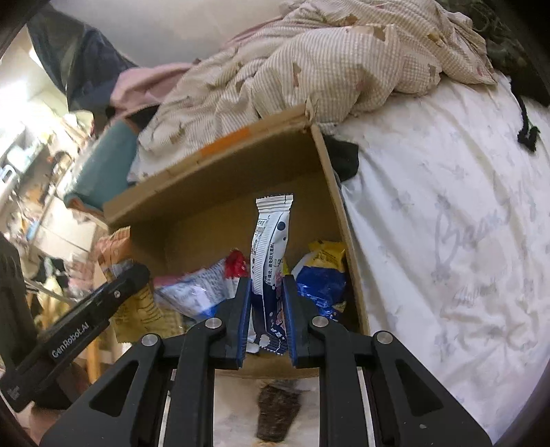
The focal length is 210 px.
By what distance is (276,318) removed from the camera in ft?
0.37

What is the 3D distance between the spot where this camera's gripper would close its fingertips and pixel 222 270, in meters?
0.11

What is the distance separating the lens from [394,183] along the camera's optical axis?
0.754ft

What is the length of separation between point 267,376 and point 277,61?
447mm

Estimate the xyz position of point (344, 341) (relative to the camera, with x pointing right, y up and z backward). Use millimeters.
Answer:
(27, -40, -63)

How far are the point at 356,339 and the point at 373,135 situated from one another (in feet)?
1.03

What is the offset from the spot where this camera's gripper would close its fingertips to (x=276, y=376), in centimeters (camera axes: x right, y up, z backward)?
(0.7, -8.2, -1.0)

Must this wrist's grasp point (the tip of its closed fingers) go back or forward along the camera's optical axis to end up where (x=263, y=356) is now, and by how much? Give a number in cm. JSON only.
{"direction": "forward", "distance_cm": 4.6}

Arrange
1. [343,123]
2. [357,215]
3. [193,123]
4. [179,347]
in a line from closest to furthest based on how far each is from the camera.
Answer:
1. [179,347]
2. [357,215]
3. [343,123]
4. [193,123]

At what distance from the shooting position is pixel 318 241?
0.656 ft

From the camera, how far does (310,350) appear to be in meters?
0.07

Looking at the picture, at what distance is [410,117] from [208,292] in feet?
1.31

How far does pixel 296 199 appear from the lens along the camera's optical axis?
23.8 cm

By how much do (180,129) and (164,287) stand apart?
0.48m

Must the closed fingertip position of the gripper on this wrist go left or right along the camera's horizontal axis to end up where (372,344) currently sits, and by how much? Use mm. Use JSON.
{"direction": "right", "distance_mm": 39}

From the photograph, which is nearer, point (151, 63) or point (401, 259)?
point (401, 259)

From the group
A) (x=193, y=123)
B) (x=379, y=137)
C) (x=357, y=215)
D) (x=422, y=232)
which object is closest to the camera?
(x=422, y=232)

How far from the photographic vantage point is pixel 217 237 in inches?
10.85

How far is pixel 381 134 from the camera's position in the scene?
0.899 ft

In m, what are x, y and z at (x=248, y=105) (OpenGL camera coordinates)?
(-0.038, 0.258, -0.390)

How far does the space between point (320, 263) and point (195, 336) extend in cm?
13.3

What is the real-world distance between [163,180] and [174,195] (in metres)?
0.19

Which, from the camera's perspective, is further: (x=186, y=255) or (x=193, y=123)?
(x=193, y=123)

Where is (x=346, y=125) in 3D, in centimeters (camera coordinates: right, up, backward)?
(13.8, 17.7, -31.6)

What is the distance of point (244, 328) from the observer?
0.258 ft

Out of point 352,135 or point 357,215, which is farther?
point 352,135

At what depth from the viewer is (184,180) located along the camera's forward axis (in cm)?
17.9
